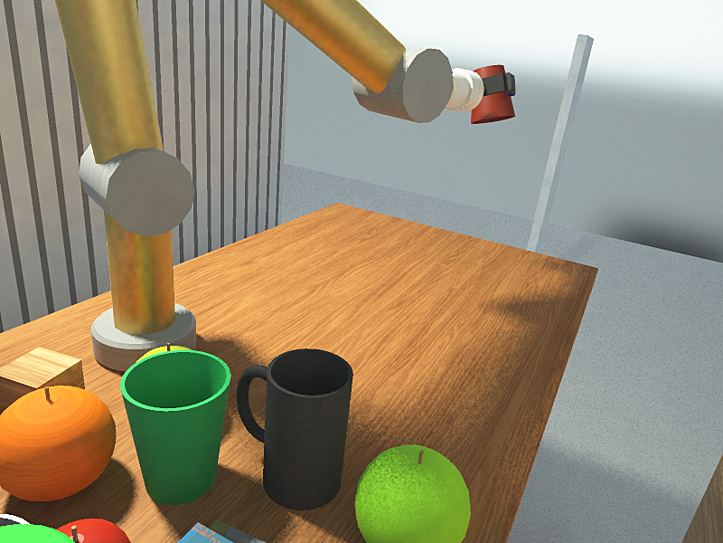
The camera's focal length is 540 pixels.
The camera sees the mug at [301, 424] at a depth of 38.5 centimeters.
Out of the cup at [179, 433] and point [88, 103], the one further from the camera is point [88, 103].
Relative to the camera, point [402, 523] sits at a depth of 34.6 centimeters.
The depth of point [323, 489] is 41.6 centimeters.
